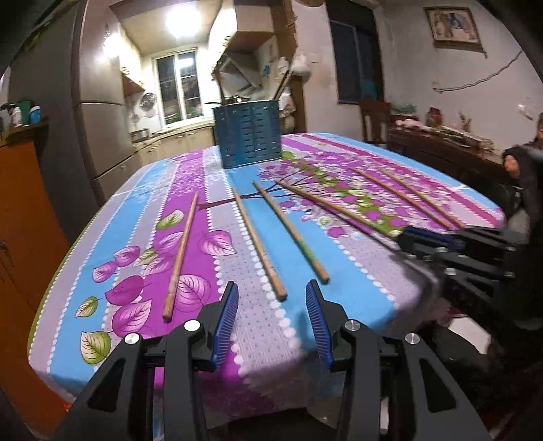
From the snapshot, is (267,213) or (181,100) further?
(181,100)

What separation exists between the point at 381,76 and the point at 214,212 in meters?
2.668

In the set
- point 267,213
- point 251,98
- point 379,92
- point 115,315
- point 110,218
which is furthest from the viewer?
point 251,98

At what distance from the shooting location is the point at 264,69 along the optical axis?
180.0 cm

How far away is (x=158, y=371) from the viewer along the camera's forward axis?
10.0 cm

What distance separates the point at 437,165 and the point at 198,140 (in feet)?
9.877

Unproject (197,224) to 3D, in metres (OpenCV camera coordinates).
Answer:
(-0.093, -0.008, 0.254)

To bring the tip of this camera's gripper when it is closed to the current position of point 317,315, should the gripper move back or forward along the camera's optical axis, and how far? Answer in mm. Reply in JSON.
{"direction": "back", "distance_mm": 37}

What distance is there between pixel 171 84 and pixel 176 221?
378.2 cm

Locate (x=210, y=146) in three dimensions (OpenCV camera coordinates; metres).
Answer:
(-0.926, -1.307, 2.941)

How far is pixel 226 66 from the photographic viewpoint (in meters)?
1.974

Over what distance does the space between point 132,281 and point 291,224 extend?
0.594ft

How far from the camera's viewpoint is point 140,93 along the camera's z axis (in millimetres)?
2368

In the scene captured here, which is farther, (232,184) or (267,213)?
(232,184)

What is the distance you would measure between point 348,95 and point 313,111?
504mm

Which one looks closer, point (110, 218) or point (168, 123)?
point (110, 218)

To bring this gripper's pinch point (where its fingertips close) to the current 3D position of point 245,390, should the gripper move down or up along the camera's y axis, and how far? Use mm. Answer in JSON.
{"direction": "down", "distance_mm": 57}

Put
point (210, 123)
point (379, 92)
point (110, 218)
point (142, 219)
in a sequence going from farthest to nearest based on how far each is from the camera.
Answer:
1. point (210, 123)
2. point (379, 92)
3. point (110, 218)
4. point (142, 219)

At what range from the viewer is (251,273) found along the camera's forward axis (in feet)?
0.578

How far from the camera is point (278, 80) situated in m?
1.528

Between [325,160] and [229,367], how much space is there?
0.438 m

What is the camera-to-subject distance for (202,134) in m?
2.818

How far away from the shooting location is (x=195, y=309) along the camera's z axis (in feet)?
0.482

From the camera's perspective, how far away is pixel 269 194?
0.305 m

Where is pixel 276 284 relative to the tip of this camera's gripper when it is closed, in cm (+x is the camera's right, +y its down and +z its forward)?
(0.4, 0.7, 2.7)

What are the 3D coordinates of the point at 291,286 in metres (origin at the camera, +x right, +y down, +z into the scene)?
(0.016, 0.043, 0.160)

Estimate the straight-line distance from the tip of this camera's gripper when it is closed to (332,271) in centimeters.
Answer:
6.4
